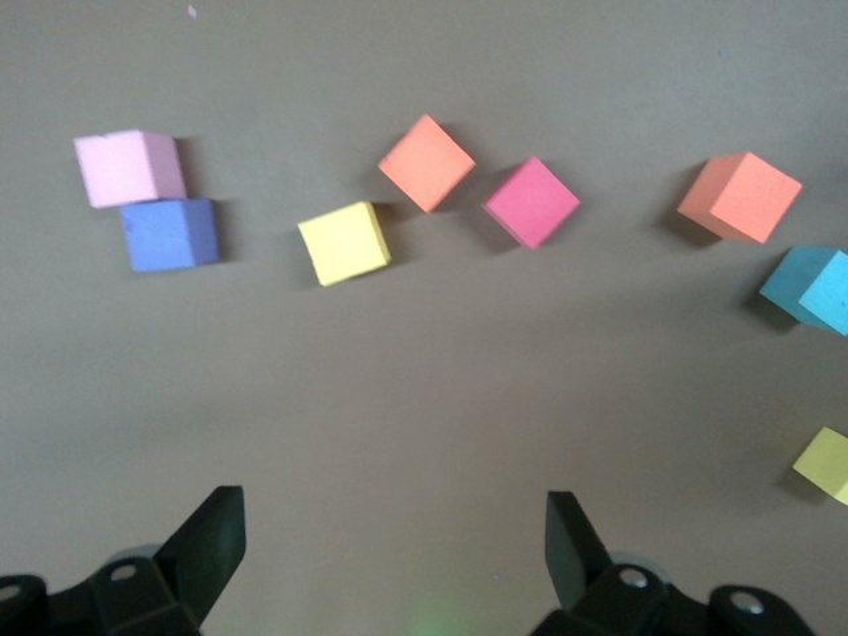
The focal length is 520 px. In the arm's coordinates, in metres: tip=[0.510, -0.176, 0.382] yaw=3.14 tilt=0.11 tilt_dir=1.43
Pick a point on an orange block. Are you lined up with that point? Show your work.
Orange block: pixel (428, 162)
Where the gripper would land: (423, 312)
Error right in the picture ≈ 0.009 m
Error up in the picture ≈ 0.146 m
Picture right, in the arm's axes = (cos(yaw), sin(yaw)) = (cos(3.14), sin(3.14)) = (-1.000, 0.002)
Picture up, in the arm's axes = (-sin(yaw), cos(yaw)) = (-0.002, -1.000)
Move = error right × picture right + error up × picture up = 0.009 × (-1.000, 0.002) + 0.146 × (-0.002, -1.000) = (-0.009, -0.146) m
Target = tip + move = (0.510, -0.176) + (-0.009, -0.146) = (0.501, -0.322) m
Length of the move = √((-0.009)² + (-0.146)²) = 0.146 m
Lined up (within 0.02 m)? 0.146 ≥ 0.02, so no
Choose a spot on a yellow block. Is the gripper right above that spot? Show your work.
Yellow block: pixel (346, 244)
Where the gripper would land: (423, 312)
Error right in the picture ≈ -0.068 m
Error up in the picture ≈ 0.076 m
Picture right, in the arm's axes = (cos(yaw), sin(yaw)) = (cos(3.14), sin(3.14)) = (-1.000, 0.002)
Picture up, in the arm's axes = (-sin(yaw), cos(yaw)) = (-0.002, -1.000)
Move = error right × picture right + error up × picture up = -0.068 × (-1.000, 0.002) + 0.076 × (-0.002, -1.000) = (0.068, -0.076) m
Target = tip + move = (0.510, -0.176) + (0.068, -0.076) = (0.578, -0.252) m
Length of the move = √(0.068² + (-0.076)²) = 0.102 m
Lined up (within 0.02 m)? 0.102 ≥ 0.02, so no
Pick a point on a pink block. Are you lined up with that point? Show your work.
Pink block: pixel (531, 202)
Where the gripper would land: (423, 312)
Error right in the picture ≈ 0.101 m
Error up in the picture ≈ 0.109 m
Picture right, in the arm's axes = (cos(yaw), sin(yaw)) = (cos(3.14), sin(3.14)) = (-1.000, 0.002)
Picture up, in the arm's axes = (-sin(yaw), cos(yaw)) = (-0.002, -1.000)
Move = error right × picture right + error up × picture up = 0.101 × (-1.000, 0.002) + 0.109 × (-0.002, -1.000) = (-0.101, -0.109) m
Target = tip + move = (0.510, -0.176) + (-0.101, -0.109) = (0.409, -0.285) m
Length of the move = √((-0.101)² + (-0.109)²) = 0.149 m
Lined up (within 0.02 m)? 0.149 ≥ 0.02, so no
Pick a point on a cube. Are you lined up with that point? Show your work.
Cube: pixel (740, 195)
Where the gripper would land: (423, 312)
Error right in the picture ≈ 0.287 m
Error up in the picture ≈ 0.111 m
Picture right, in the arm's axes = (cos(yaw), sin(yaw)) = (cos(3.14), sin(3.14)) = (-1.000, 0.002)
Picture up, in the arm's axes = (-sin(yaw), cos(yaw)) = (-0.002, -1.000)
Move = error right × picture right + error up × picture up = 0.287 × (-1.000, 0.002) + 0.111 × (-0.002, -1.000) = (-0.287, -0.110) m
Target = tip + move = (0.510, -0.176) + (-0.287, -0.110) = (0.223, -0.286) m
Length of the move = √((-0.287)² + (-0.110)²) = 0.307 m
Lined up (within 0.02 m)? 0.307 ≥ 0.02, so no
